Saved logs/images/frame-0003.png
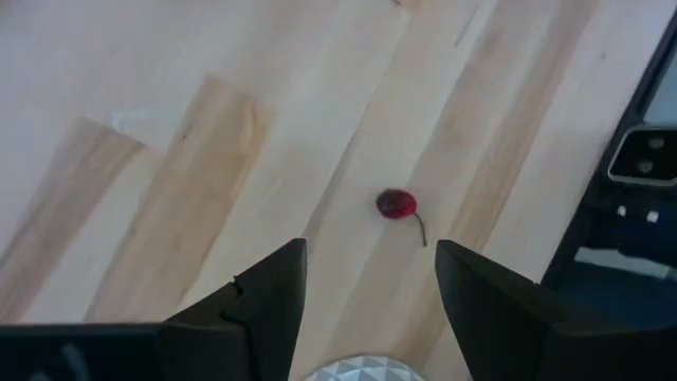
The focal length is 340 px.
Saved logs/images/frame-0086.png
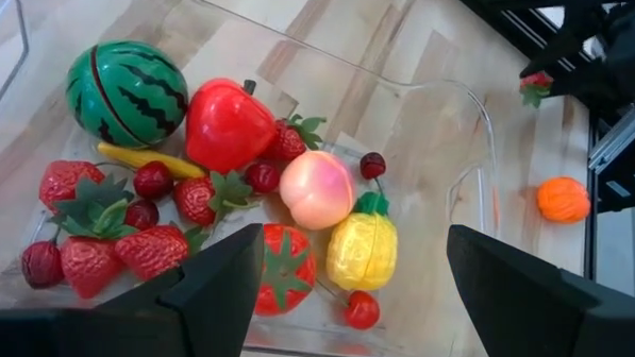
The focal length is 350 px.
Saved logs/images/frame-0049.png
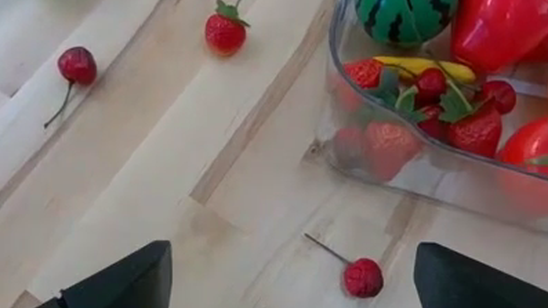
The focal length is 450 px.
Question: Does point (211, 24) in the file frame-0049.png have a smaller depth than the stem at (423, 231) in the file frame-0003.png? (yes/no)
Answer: No.

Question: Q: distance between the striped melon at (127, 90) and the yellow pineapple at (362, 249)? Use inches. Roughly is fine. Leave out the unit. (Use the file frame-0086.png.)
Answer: 7

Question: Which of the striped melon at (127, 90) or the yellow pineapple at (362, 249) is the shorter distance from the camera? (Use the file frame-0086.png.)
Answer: striped melon

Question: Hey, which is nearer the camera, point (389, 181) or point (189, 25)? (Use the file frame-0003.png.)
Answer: point (189, 25)

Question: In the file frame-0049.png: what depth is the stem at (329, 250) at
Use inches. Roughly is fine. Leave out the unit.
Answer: 10

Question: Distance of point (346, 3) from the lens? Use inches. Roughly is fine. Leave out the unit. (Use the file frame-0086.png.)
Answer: 14

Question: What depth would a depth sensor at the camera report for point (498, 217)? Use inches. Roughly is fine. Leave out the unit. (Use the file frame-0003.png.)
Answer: 10

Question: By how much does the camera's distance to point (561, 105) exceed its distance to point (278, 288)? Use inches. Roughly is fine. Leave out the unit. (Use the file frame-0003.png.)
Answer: 7

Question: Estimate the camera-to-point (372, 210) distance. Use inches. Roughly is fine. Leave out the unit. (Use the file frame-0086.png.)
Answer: 10

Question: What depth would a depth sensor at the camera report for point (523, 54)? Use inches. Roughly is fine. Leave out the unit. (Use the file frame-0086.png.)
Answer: 18

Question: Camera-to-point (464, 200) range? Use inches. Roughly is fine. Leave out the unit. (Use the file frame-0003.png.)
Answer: 9

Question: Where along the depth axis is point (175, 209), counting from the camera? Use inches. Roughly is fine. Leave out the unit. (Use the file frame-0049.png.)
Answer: 10

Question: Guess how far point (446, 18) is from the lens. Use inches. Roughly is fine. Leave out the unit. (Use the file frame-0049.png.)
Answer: 11

